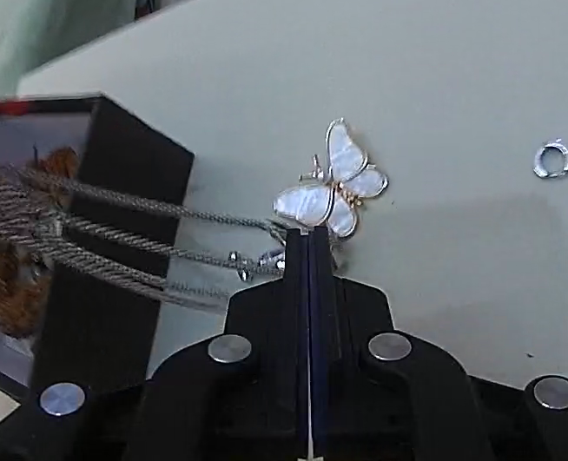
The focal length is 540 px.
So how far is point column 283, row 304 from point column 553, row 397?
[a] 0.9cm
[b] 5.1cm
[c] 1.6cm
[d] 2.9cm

b

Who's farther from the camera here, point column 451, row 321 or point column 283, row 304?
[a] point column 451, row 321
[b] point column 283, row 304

a

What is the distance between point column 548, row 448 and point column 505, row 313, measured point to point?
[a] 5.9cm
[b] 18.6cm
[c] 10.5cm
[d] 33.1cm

c

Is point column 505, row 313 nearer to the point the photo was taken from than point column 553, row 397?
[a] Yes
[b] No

b

